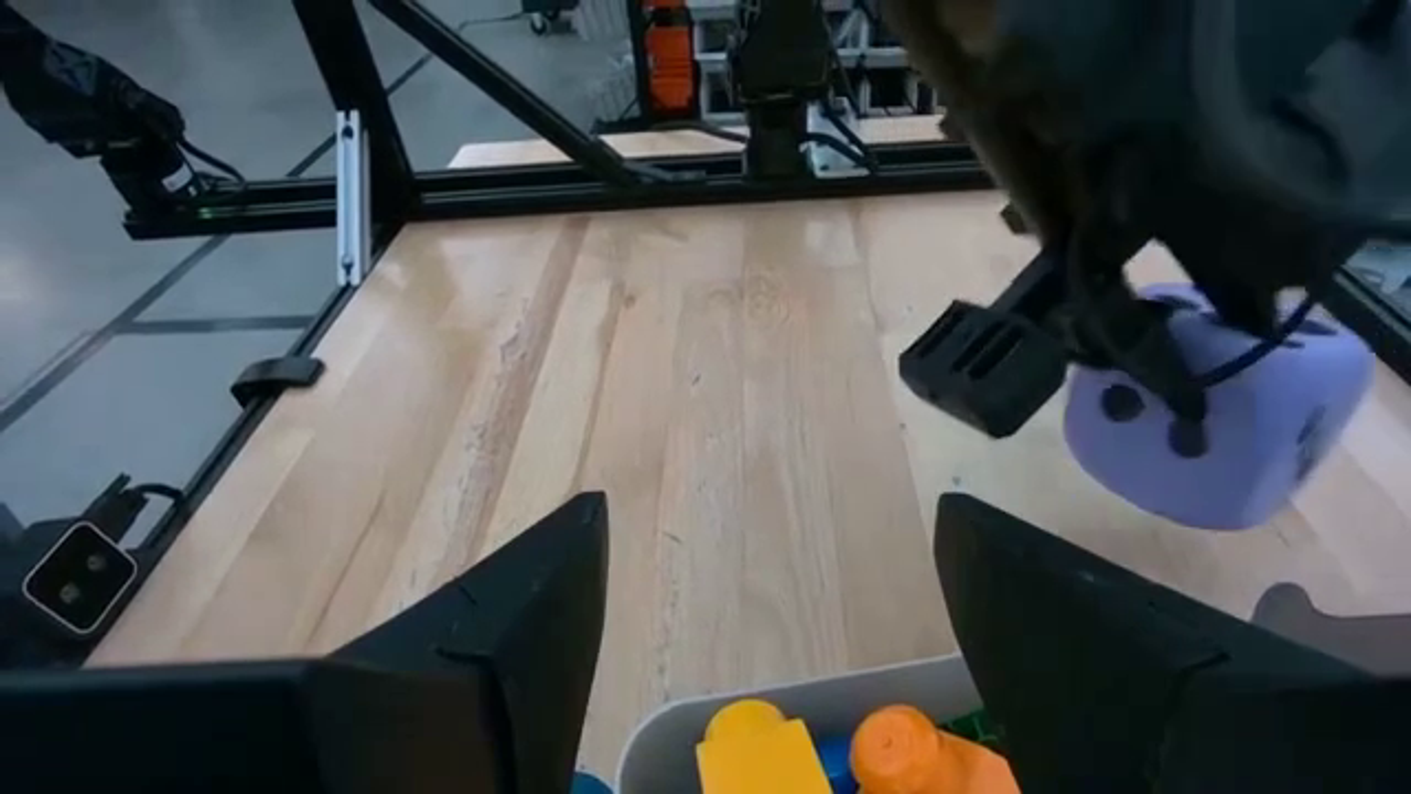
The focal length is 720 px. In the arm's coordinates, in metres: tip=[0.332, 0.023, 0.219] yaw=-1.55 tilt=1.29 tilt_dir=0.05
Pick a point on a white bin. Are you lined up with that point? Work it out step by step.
White bin: at (929, 684)
Where the gripper would land if it went straight down: below the picture
Offset right in the picture ≈ 0.049 m
Offset up in the picture ≈ 0.054 m
Picture right, in the arm's axes = (cos(yaw), sin(yaw)) = (cos(-1.55), sin(-1.55)) = (0.021, -1.000)
Picture up, in the arm's axes = (-sin(yaw), cos(yaw)) = (1.000, 0.021)
Move = offset right · picture right + offset up · picture up = 0.049 · (0.021, -1.000) + 0.054 · (1.000, 0.021) = (0.055, -0.048) m
New position = tip + move = (0.332, 0.023) + (0.055, -0.048) = (0.387, -0.025) m
Length of the move = √(0.055² + (-0.048)²) = 0.073 m
Lined up (within 0.02 m)? 0.073 ≥ 0.02, so no
